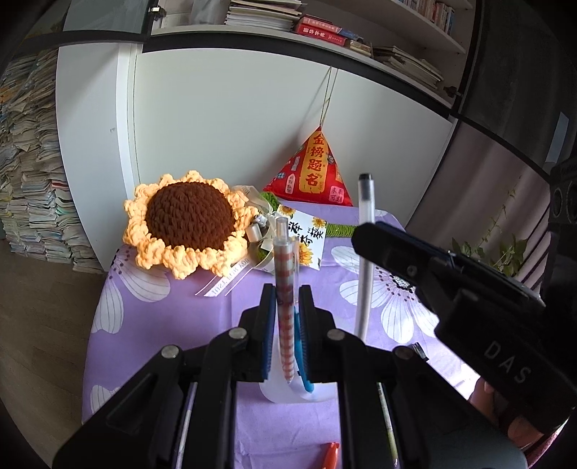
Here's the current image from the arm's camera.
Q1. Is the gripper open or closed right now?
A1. It looks open.

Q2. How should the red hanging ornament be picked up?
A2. Gently, by its string.

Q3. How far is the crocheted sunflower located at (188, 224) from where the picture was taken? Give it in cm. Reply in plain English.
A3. The crocheted sunflower located at (188, 224) sits 25.8 cm from the camera.

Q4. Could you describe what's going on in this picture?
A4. A black gripper is reaching over a surface covered in a purple cloth with white flowers. A pale holder with slim items stands in the middle, near a fluffy sunflower decoration and a red hanging ornament with gold Chinese characters. Shelves with books run above, and tall stacks of paper stand on the left.

